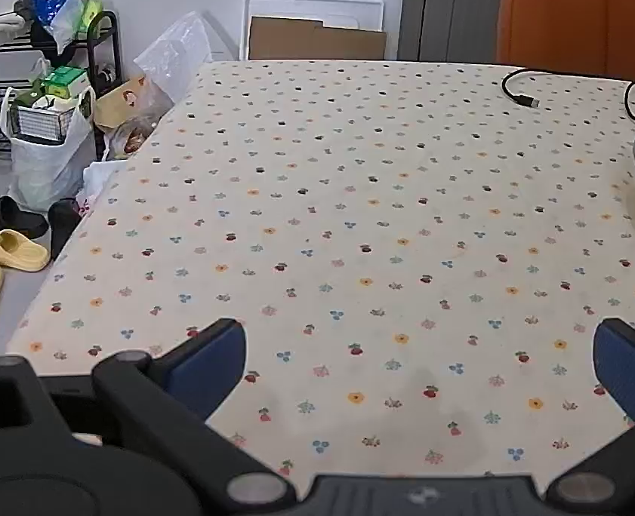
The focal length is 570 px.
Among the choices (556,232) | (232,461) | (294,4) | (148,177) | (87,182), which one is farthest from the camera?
(294,4)

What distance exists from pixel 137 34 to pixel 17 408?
6.622ft

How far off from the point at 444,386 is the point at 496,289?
86 mm

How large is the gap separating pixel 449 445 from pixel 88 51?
1812 millimetres

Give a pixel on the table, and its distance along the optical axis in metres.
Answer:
(399, 216), 0.395 metres

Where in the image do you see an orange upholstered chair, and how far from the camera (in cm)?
(610, 20), 76.6 cm

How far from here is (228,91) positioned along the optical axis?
22.55 inches

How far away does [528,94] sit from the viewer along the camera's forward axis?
1.909ft

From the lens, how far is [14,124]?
5.301 feet

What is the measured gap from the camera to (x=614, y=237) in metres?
0.371

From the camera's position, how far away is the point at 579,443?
0.792 feet

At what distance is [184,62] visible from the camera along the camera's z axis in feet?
5.432

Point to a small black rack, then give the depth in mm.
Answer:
(110, 49), 1832 mm

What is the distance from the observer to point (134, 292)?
0.332 m

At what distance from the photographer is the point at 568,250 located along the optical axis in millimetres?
364

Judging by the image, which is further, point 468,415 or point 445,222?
point 445,222

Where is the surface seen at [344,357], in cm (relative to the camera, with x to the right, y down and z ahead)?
(1.3, 5.2, 29.4)

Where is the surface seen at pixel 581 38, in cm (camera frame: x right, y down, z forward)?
(40.1, -33.7, 75.1)

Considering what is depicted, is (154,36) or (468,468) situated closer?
(468,468)

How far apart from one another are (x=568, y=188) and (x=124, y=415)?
42.2 centimetres
